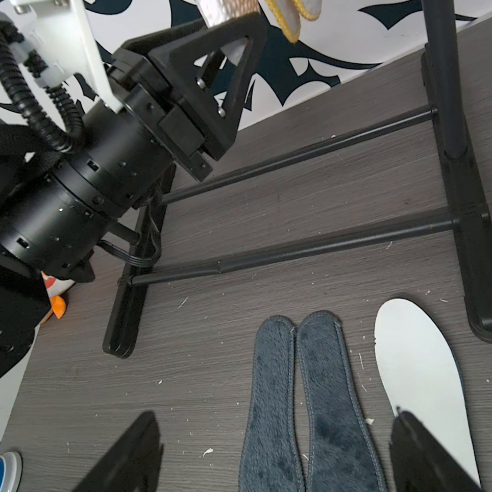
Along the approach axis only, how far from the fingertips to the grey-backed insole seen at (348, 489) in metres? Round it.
0.13m
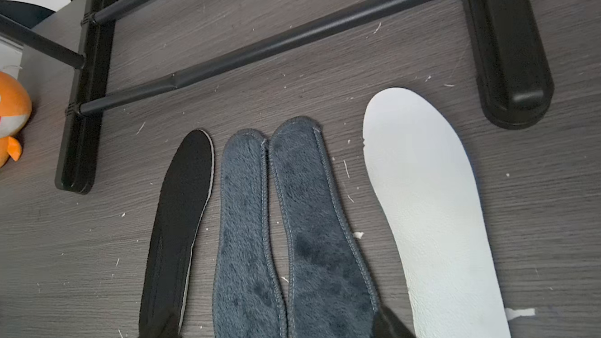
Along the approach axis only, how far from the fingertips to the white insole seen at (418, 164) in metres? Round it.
0.15m
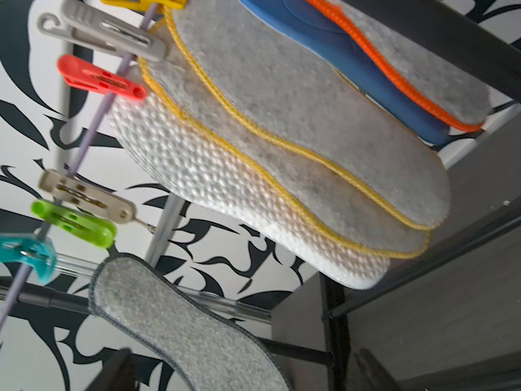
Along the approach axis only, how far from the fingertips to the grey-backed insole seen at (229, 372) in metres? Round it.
0.17m
